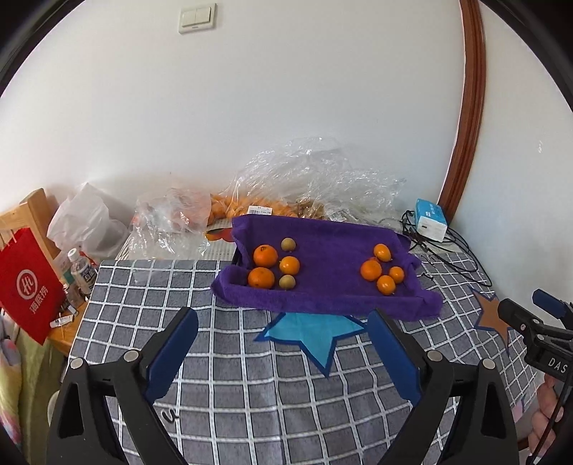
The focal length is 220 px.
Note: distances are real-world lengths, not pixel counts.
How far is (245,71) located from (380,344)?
55.4 centimetres

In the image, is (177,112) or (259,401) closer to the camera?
(259,401)

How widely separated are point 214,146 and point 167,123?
0.145 metres

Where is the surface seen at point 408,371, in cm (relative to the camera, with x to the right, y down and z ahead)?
(4.8, 4.7, 6.4)

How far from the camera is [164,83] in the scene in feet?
1.189

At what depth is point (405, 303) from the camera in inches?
12.00

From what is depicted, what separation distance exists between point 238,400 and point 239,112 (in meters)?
0.553

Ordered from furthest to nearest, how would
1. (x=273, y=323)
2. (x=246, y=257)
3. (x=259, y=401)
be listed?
1. (x=246, y=257)
2. (x=273, y=323)
3. (x=259, y=401)

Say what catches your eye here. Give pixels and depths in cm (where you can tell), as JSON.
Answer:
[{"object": "blue-white tissue pack", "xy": [432, 218], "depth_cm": 48.8}, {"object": "red bag", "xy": [27, 286]}, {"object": "purple towel-lined tray", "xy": [330, 250], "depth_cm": 43.7}]

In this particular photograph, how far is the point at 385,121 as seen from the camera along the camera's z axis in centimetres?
47.2

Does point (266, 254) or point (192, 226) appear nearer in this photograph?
point (266, 254)

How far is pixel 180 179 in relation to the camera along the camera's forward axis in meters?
0.520

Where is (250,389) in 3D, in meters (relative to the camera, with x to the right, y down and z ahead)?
(-0.039, 0.171, 0.225)

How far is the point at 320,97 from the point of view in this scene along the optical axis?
0.433m

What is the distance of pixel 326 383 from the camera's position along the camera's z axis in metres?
0.234

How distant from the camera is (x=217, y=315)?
305 mm

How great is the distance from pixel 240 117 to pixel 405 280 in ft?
1.653

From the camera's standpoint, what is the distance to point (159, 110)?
1.324 feet
